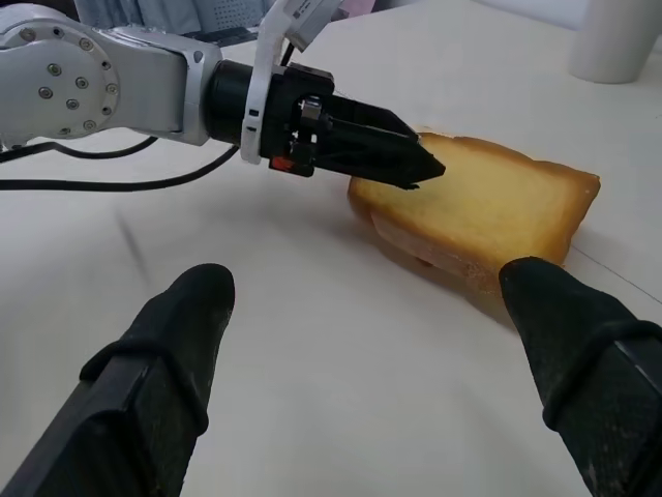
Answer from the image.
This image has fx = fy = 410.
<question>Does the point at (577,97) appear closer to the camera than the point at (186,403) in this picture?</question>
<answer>Nope.</answer>
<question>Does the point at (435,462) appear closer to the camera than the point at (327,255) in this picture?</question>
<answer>Yep.</answer>
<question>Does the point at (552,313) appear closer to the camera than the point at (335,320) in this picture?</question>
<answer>Yep.</answer>
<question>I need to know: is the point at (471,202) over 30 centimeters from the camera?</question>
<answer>Nope.</answer>
